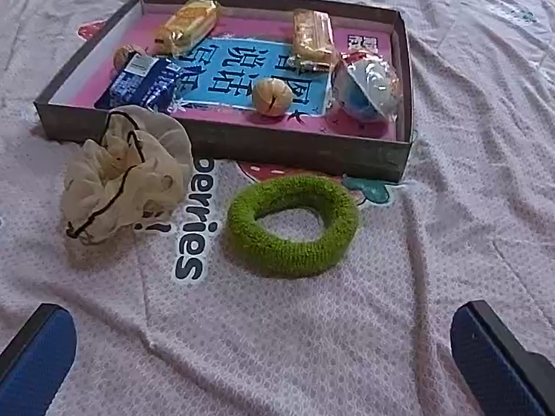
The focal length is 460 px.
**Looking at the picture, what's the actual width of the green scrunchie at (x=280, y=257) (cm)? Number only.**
7.6

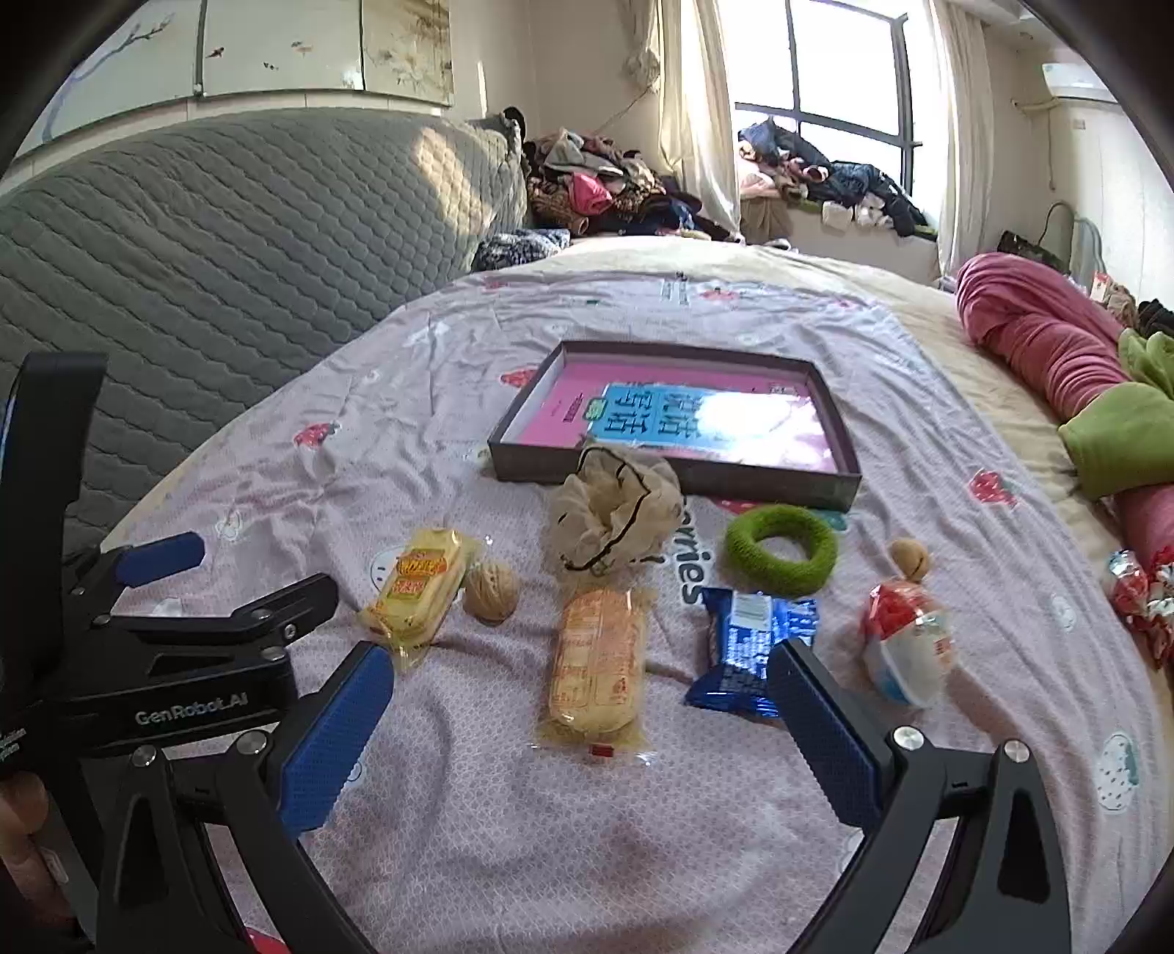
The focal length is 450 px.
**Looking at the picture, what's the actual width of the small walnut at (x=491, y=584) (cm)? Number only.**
3.1

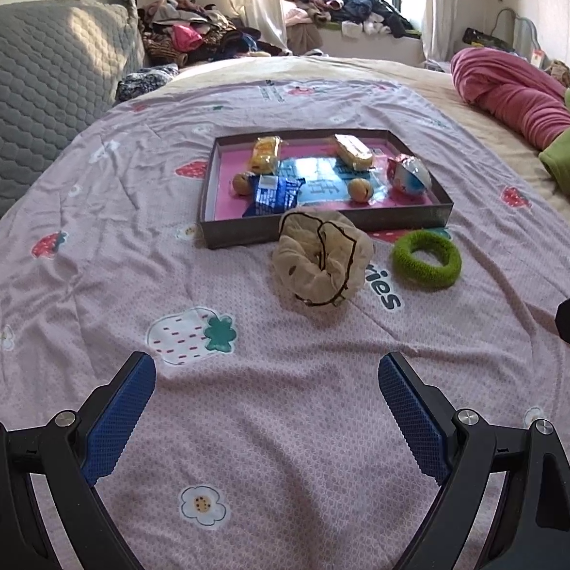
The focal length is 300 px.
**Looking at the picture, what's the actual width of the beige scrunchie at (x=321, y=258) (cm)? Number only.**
8.2

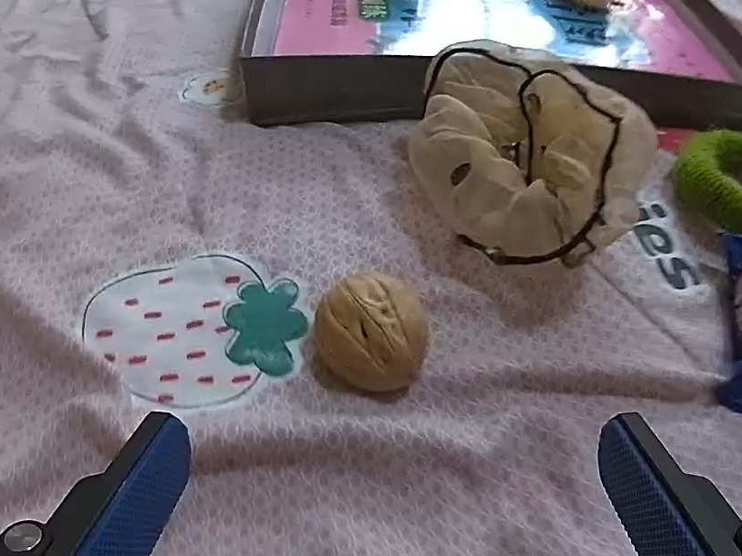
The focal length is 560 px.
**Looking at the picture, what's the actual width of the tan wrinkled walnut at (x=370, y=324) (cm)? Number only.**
3.4

